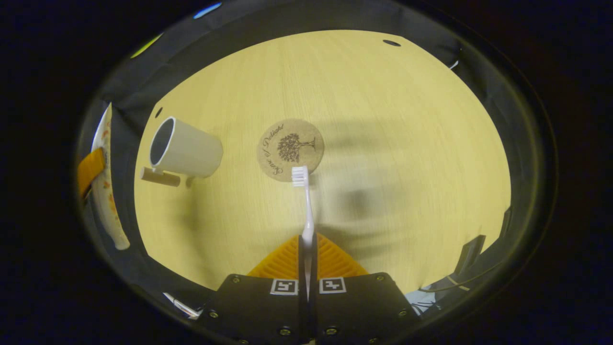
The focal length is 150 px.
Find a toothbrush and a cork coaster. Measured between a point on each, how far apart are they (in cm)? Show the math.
Toothbrush: pixel (299, 170), depth ~ 16.2 cm
Cork coaster: pixel (290, 145), depth ~ 21.3 cm
Offset in the image plane ~ 4.6 cm
Depth offset = 21.3 - 16.2 = 5.1 cm
Total distance = sqrt(offset in the image plane**2 + depth offset**2) = sqrt(4.6**2 + 5.1**2) = 6.9 cm
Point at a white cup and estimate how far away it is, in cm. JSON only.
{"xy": [186, 152], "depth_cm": 15.9}
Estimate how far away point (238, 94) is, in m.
0.263
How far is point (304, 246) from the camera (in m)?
0.138
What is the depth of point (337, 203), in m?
0.190
